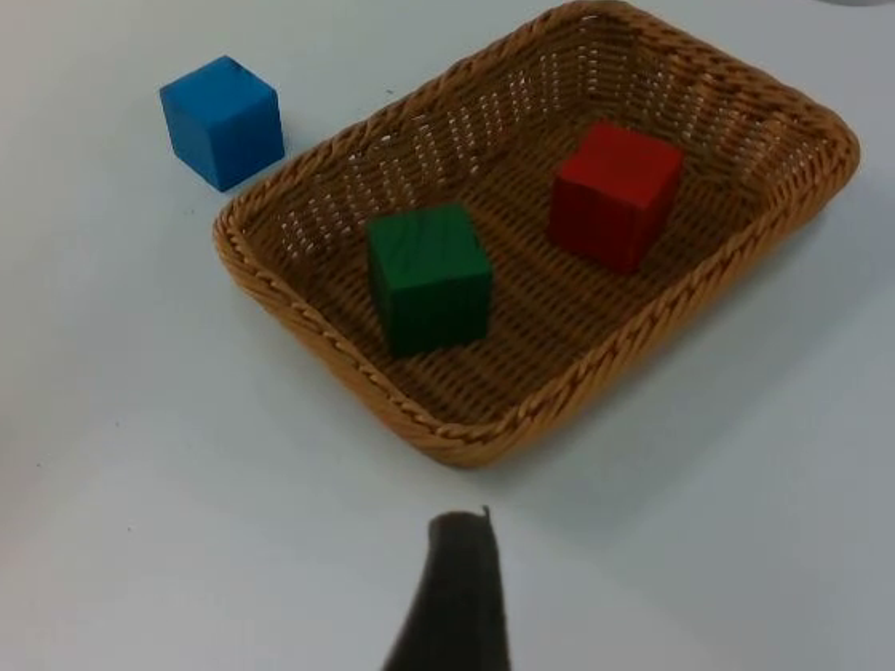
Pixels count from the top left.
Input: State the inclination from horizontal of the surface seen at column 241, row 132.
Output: 89 deg.
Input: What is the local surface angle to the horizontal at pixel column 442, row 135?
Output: 73 deg.
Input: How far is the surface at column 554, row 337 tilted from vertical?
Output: 89 deg.
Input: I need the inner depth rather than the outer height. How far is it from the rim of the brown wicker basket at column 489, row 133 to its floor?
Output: 5.5 centimeters.
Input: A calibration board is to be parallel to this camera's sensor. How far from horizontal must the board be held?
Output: 39 deg.
